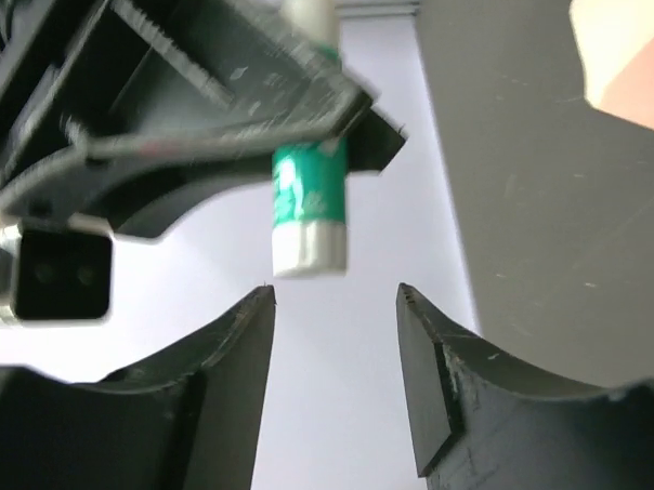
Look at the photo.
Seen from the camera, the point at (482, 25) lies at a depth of 58.5 cm.
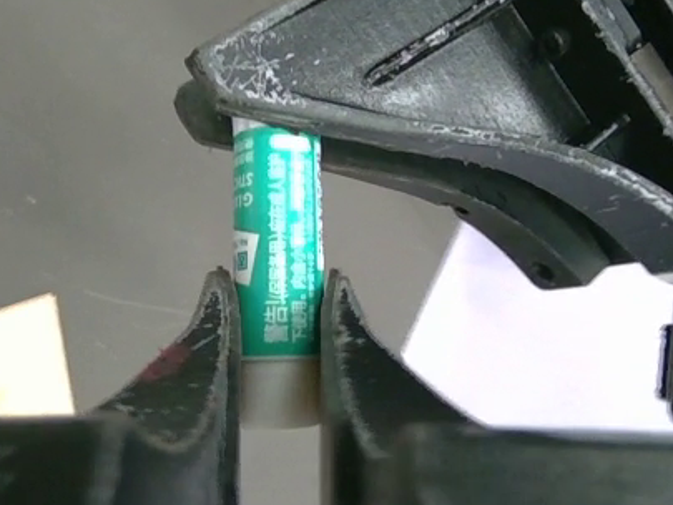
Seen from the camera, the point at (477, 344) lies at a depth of 81.8 cm.
